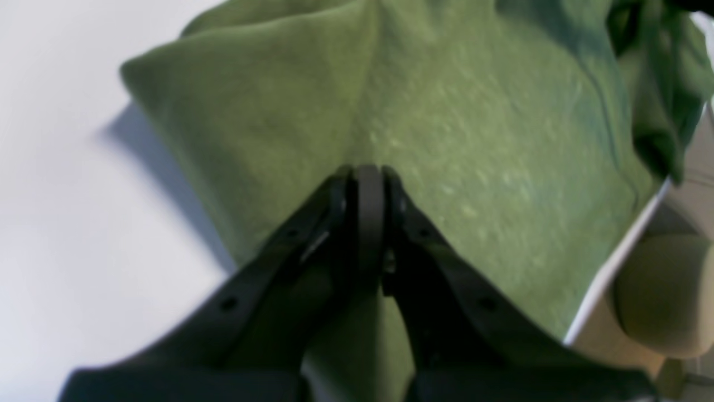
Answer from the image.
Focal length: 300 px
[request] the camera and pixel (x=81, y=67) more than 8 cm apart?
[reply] Yes
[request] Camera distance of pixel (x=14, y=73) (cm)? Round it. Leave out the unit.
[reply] 11
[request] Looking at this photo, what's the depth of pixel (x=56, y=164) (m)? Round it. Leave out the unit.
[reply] 0.11
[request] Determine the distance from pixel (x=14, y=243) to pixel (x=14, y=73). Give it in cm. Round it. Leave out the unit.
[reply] 6
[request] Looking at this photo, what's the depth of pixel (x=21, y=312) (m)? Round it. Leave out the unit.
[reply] 0.11
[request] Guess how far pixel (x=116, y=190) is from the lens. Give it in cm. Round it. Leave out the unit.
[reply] 12
